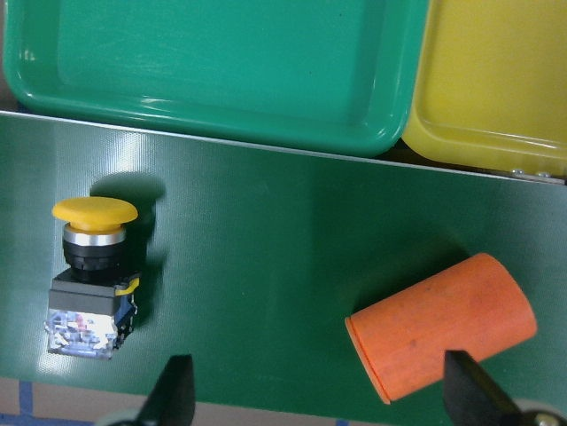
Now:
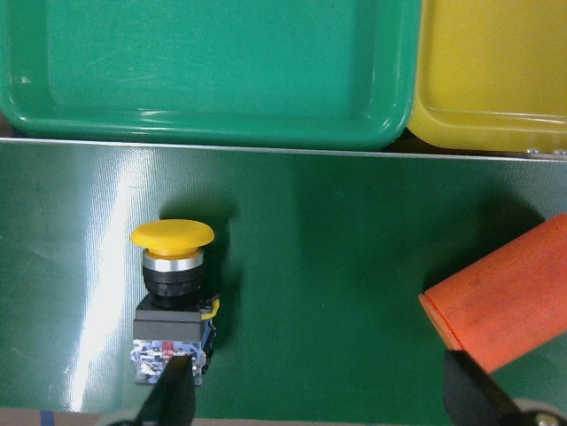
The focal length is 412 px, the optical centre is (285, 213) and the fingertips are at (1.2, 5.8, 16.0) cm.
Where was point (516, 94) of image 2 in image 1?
[511, 116]
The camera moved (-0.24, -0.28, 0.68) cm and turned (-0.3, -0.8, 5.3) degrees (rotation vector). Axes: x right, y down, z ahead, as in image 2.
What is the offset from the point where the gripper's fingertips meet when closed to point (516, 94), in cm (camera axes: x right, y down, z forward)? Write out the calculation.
In image 1: (511, 116)
Lens distortion: small
Without the rotation = (511, 116) rotated by (0.3, 0.8, -5.3) degrees = (509, 92)
Parallax in x = 509 − 516 = -7 px, too small to triangulate
Depth by eye ≈ 26.4 cm
Right of the camera = (x − centre x) × depth ÷ focal length = (516 − 285) × 26.4 ÷ 412 = 14.8 cm
Down from the camera = (y − centre y) × depth ÷ focal length = (94 − 213) × 26.4 ÷ 412 = -7.6 cm
Offset = (right, down, depth) − fingertips = (14.8, -7.6, 26.4) − (1.2, 5.8, 16.0) = (13.6, -13.4, 10.4) cm
If I closed now, would that point be between the fingertips? no
